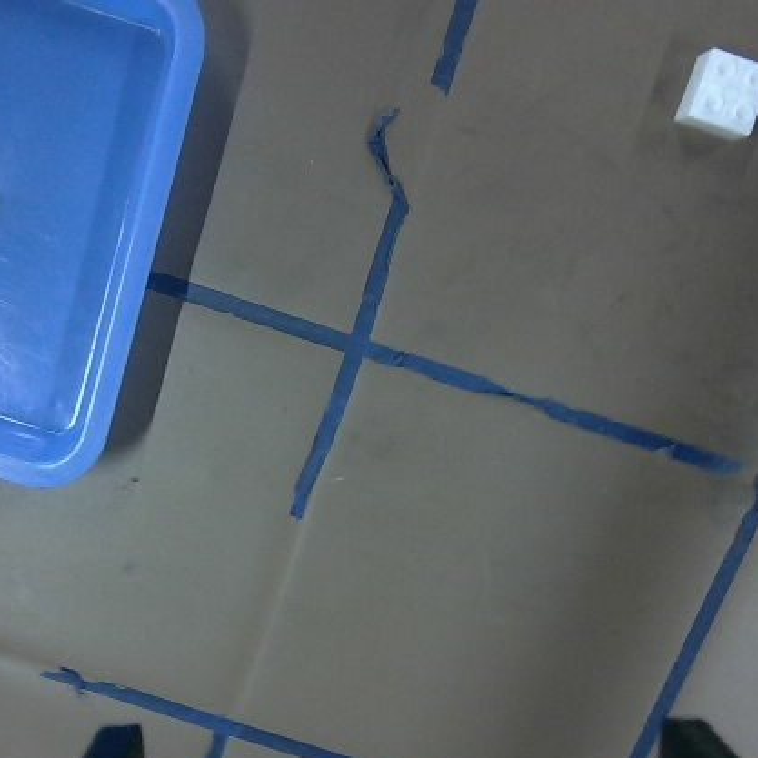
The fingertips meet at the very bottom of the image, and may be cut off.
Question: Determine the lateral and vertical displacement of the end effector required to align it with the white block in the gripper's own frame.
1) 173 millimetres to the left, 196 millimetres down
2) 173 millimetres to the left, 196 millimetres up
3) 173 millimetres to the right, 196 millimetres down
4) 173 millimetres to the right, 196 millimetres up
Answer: 4

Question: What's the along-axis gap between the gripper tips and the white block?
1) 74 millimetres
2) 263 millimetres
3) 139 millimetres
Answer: 2

